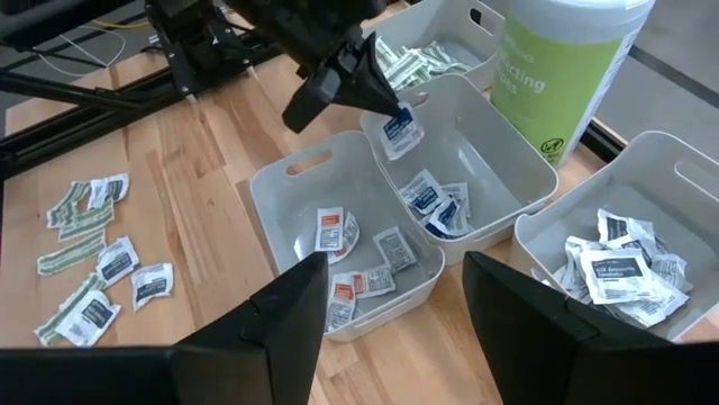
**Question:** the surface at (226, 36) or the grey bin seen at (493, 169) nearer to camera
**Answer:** The grey bin seen at (493, 169)

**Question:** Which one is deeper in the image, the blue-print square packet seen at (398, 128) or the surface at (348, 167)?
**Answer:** The surface at (348, 167)

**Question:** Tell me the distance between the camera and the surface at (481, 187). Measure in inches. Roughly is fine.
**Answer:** 17 inches

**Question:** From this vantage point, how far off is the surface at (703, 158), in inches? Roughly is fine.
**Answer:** 13 inches

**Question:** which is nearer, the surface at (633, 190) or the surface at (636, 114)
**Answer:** The surface at (633, 190)

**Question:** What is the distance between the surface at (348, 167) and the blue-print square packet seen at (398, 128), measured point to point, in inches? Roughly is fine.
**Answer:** 4 inches

